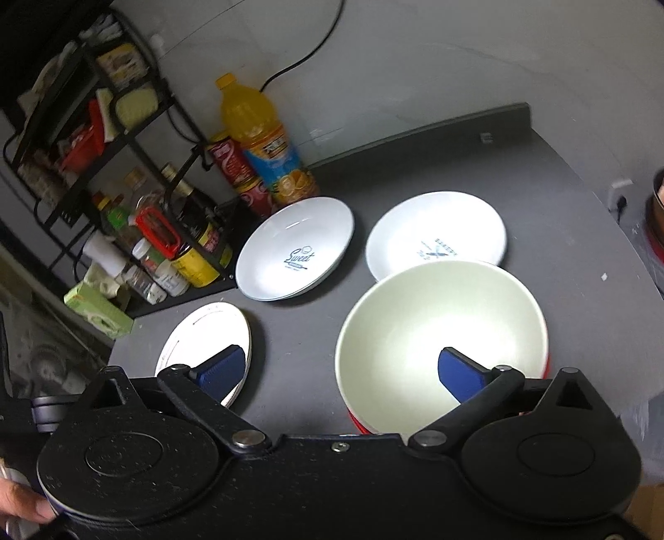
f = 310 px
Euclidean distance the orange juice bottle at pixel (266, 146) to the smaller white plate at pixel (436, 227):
26.8 cm
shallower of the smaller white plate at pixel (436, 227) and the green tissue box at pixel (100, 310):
The smaller white plate
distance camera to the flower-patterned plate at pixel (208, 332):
42.7 cm
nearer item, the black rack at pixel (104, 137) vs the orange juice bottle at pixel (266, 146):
The black rack
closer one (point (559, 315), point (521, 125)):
Point (559, 315)
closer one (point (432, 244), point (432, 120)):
Point (432, 244)
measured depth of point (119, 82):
29.4 cm
